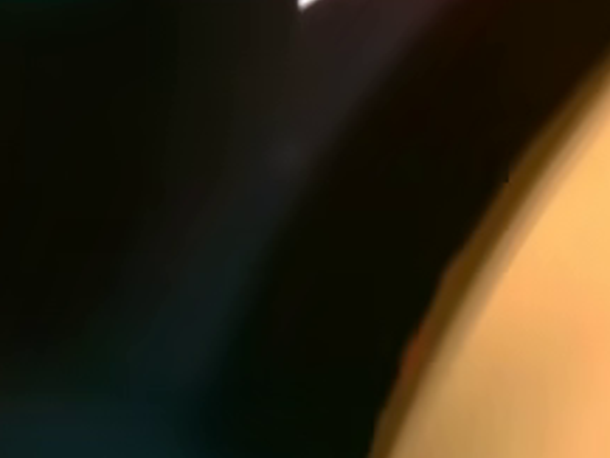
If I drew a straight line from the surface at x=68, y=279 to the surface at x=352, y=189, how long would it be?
3.2 centimeters.

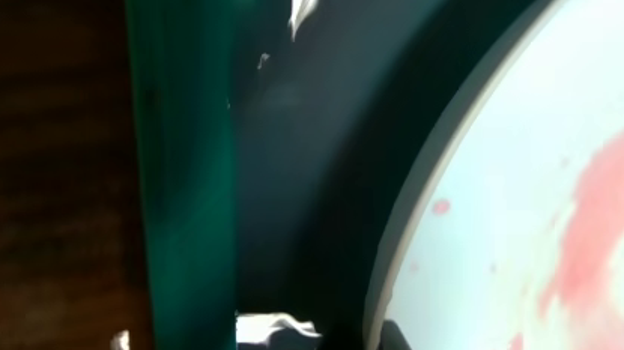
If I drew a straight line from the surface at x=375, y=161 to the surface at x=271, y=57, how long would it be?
2.9 centimeters.

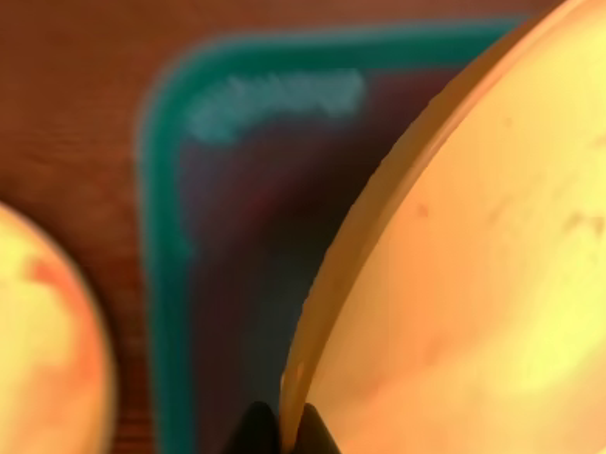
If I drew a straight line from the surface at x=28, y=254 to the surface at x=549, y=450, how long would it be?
21.3 centimeters.

